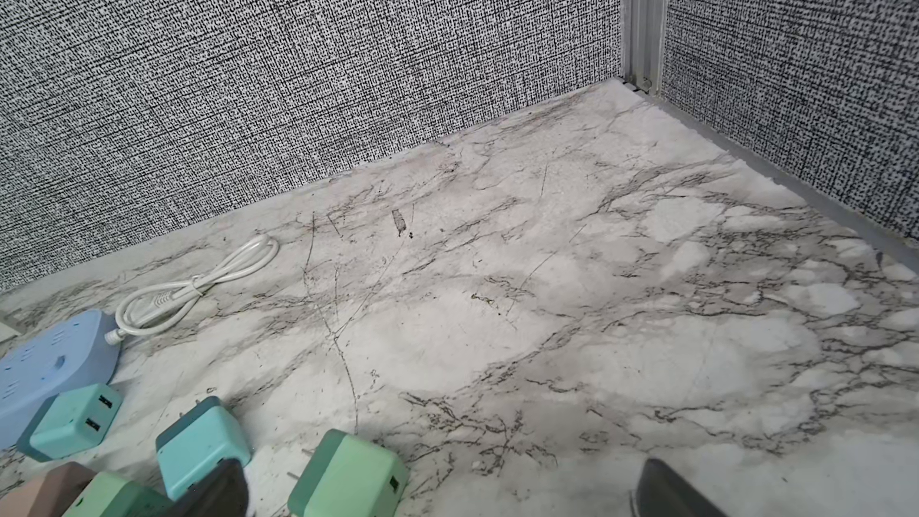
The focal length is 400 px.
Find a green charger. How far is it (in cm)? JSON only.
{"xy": [346, 496], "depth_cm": 18.9}
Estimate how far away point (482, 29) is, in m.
0.49
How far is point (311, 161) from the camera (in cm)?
54.5
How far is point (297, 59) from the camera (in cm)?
48.0
